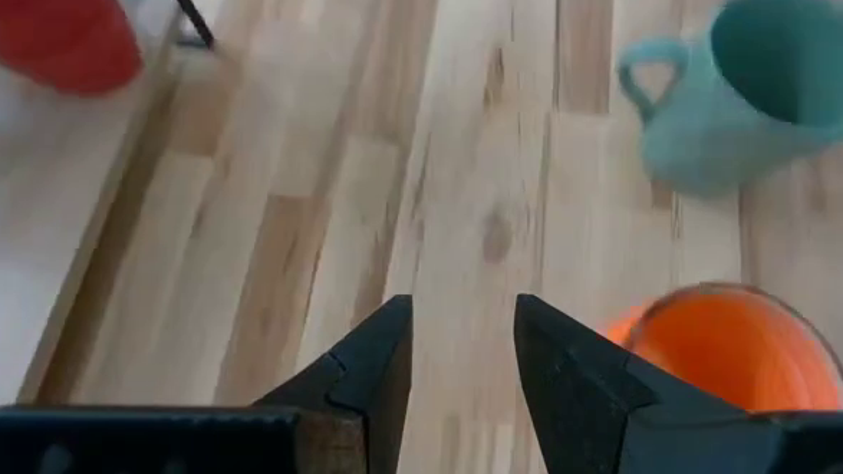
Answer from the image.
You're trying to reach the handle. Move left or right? right
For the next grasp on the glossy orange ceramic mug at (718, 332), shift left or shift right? right
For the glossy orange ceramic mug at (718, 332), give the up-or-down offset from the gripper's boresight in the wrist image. 5.4 centimetres down
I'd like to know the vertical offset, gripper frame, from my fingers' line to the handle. 6.4 centimetres up
